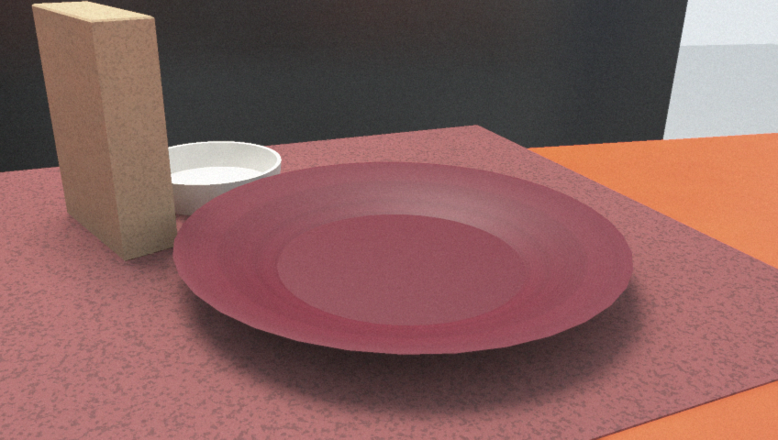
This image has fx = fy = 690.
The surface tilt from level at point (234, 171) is 1°.
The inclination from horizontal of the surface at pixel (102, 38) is 90°.
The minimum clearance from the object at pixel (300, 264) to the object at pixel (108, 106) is 1 cm.
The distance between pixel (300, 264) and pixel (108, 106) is 10 cm.
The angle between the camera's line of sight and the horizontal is 23°.
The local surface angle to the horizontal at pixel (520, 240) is 23°.
